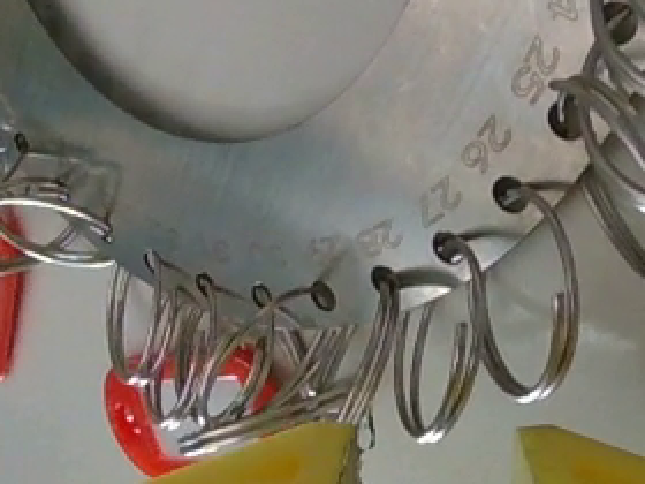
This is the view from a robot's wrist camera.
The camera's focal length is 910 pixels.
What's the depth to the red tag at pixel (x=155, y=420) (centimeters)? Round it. 15 cm
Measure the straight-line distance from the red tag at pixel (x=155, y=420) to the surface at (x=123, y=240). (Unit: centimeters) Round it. 3 cm
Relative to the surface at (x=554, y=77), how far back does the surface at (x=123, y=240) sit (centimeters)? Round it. 6 cm
